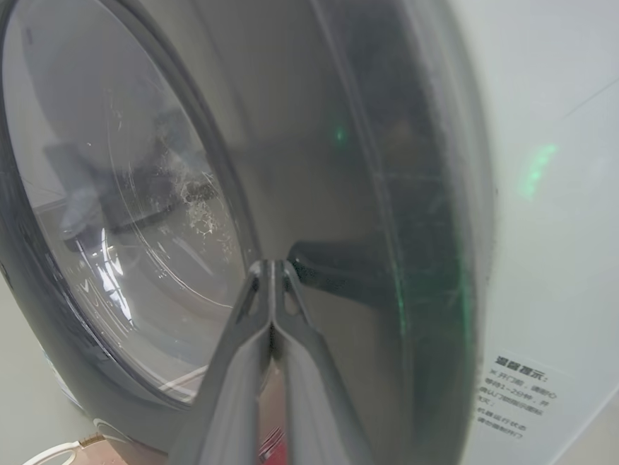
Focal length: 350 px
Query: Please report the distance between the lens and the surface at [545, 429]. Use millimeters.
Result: 169 mm
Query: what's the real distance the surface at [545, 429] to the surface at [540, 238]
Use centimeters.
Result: 9.5 cm
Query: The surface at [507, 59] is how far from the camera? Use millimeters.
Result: 141 mm
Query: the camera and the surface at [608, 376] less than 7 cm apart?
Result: no
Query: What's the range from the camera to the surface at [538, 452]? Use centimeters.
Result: 17.4 cm
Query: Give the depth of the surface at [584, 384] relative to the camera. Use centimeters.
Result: 15.5 cm
